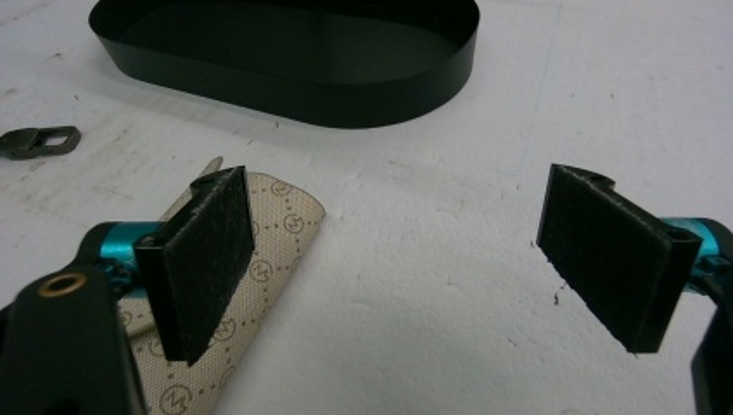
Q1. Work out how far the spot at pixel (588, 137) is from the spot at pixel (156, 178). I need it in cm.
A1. 23.7 cm

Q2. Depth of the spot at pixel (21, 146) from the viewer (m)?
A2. 0.223 m

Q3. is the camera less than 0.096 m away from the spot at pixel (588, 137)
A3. Nope

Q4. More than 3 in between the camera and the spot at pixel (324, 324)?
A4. Yep

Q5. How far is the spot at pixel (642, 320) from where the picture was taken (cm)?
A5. 7.1 cm

